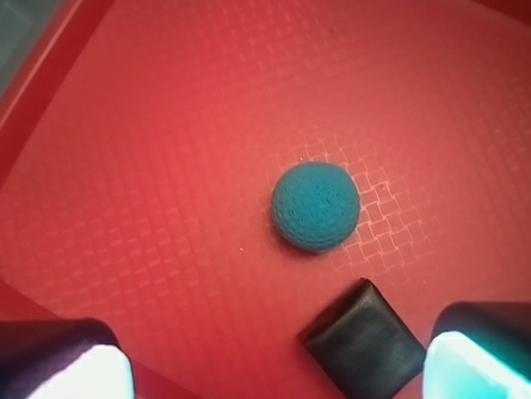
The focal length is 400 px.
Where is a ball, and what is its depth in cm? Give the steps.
Position in the image: (314, 202)
Endpoints: (316, 163), (316, 251)
Size in the image = 251 − 163 = 88 px
Real size ≈ 4.0 cm
Depth = focal length × real size ÷ size in the image = 400 × 4.0 ÷ 88 = 18.2 cm
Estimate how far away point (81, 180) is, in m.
0.21
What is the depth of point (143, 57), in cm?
22.7
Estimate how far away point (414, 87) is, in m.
0.22
